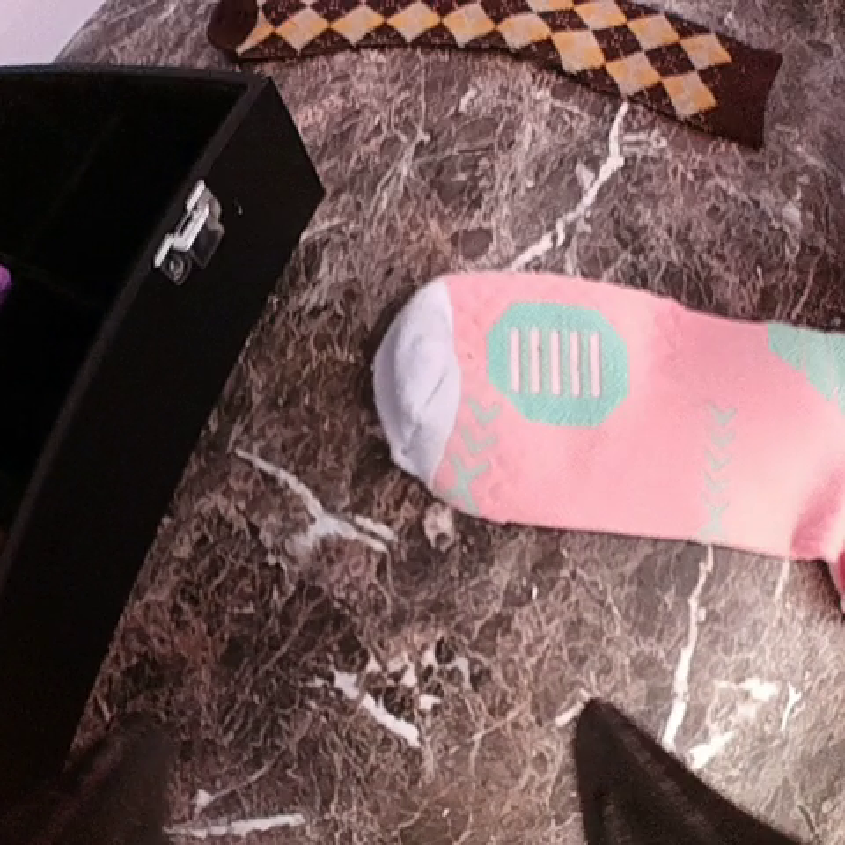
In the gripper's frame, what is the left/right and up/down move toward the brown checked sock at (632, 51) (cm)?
right: 12.9, up: 15.7

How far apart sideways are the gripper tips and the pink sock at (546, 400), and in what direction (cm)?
right: 6.1

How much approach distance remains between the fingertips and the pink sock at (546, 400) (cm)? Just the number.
12.3

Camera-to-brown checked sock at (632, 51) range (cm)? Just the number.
23.4

